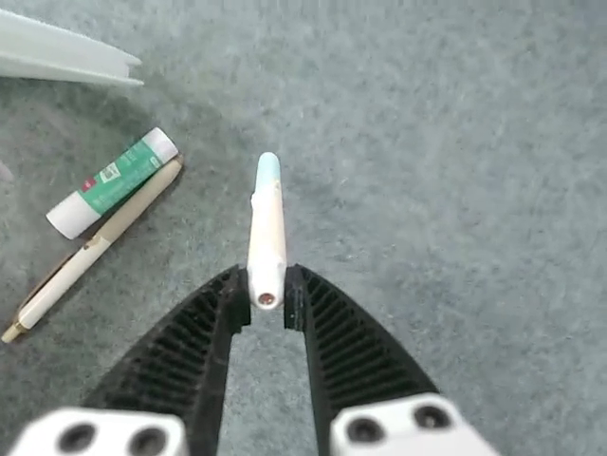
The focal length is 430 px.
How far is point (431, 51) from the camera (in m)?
0.32
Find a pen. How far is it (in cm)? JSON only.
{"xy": [58, 282], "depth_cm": 24.2}
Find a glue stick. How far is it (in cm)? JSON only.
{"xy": [101, 190], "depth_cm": 24.2}
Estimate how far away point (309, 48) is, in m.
0.30
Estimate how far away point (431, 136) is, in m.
0.31
